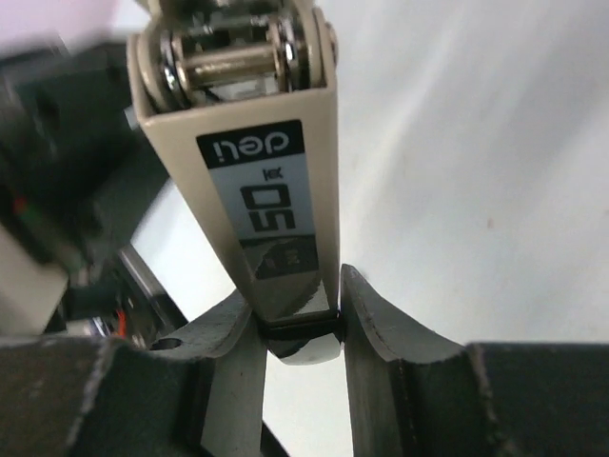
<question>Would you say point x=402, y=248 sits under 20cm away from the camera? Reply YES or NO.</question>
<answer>NO</answer>
